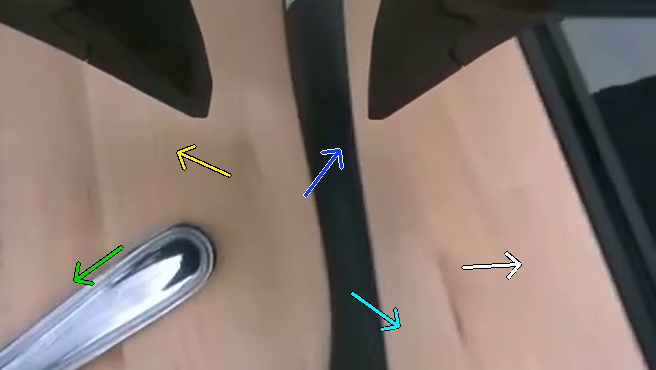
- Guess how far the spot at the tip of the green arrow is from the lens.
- Close to 117 mm.
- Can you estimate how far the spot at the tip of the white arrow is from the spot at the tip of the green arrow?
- Close to 133 mm.
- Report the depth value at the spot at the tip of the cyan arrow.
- It's 129 mm away.
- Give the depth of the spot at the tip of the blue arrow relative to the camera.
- The spot at the tip of the blue arrow sits about 126 mm away.
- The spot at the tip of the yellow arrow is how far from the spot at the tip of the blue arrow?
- Roughly 49 mm.
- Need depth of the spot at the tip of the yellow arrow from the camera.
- Approximately 131 mm.
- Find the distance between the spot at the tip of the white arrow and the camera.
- It's about 141 mm away.
